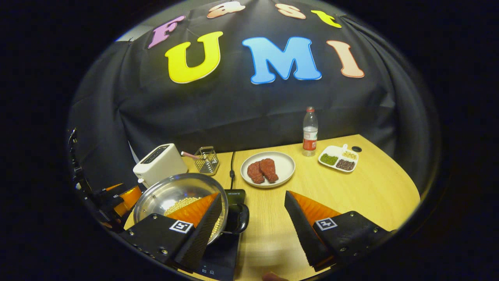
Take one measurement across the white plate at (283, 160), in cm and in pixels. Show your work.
Actual size ~ 20.2 cm
Edges: (240, 169), (294, 169)
Size in the image = 294 - 240 = 54 px
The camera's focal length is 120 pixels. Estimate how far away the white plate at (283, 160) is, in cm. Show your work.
Depth = focal length * actual size / size in the image = 120 * 20.2 / 54 = 44.9 cm
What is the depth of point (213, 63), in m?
0.438
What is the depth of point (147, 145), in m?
0.582
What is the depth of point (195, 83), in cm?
49.8
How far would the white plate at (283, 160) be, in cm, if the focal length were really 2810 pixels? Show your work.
Depth = focal length * actual size / size in the image = 2810 * 20.2 / 54 = 1051.1 cm
